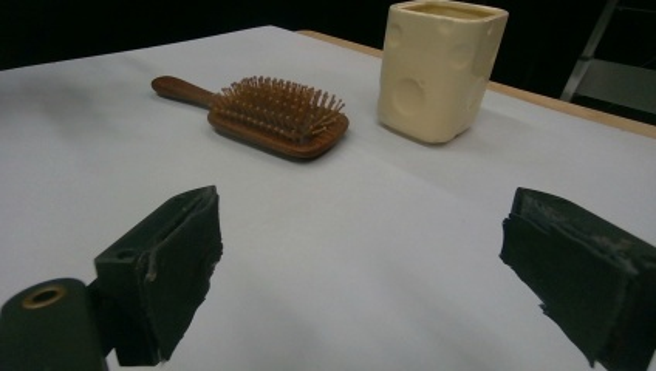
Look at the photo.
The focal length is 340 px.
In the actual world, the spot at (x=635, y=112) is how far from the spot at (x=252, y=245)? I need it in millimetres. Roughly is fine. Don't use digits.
One thousand seven hundred ninety-six millimetres.
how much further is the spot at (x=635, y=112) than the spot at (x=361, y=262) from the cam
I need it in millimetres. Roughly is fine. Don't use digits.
One thousand one hundred seventy-six millimetres.
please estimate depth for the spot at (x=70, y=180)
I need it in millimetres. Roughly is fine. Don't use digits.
Two hundred fifty-eight millimetres.
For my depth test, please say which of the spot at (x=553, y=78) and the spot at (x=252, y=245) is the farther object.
The spot at (x=553, y=78).
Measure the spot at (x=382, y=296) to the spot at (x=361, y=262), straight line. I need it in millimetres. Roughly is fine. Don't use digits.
Twenty-six millimetres.
